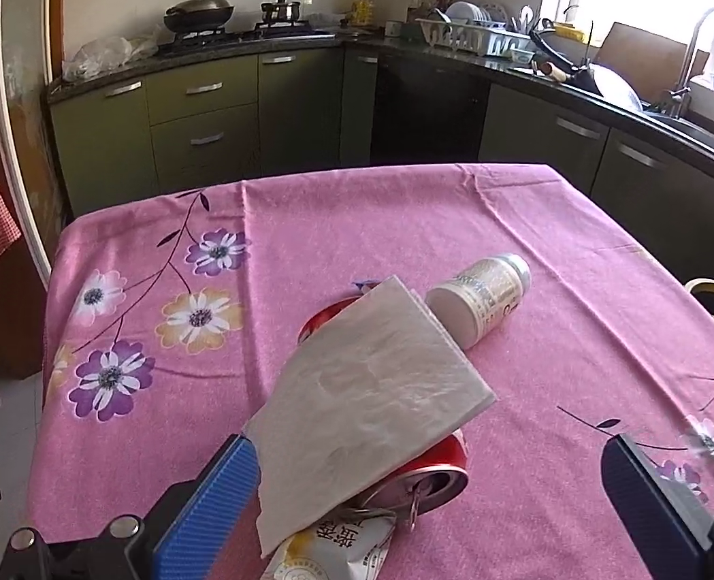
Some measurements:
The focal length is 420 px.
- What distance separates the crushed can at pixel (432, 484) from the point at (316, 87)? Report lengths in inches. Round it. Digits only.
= 74
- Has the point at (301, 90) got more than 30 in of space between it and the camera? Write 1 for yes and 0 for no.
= 1
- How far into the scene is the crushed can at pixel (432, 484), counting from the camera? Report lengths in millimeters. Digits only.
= 173
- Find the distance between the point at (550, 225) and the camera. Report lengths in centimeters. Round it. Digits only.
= 44
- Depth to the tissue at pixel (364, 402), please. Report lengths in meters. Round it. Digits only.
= 0.18
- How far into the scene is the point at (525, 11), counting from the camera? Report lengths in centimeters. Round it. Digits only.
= 129
